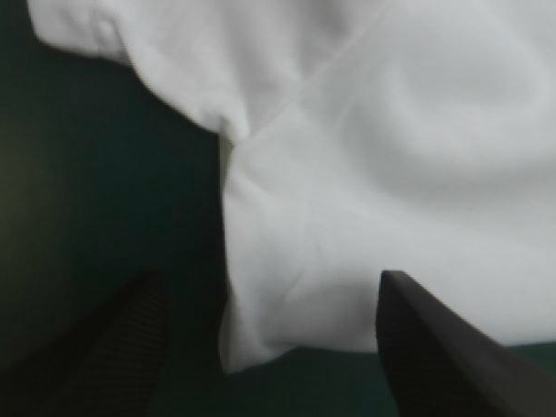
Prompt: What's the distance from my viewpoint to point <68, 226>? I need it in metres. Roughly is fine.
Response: 0.13 m

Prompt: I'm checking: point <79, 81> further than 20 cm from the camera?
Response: nope

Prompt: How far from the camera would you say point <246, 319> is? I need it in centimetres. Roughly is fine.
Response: 14 cm

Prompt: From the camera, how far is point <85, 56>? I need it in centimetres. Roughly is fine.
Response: 12 cm

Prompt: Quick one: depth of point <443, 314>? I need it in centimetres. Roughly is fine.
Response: 9 cm

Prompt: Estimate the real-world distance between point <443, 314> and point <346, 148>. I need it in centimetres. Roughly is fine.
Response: 6 cm

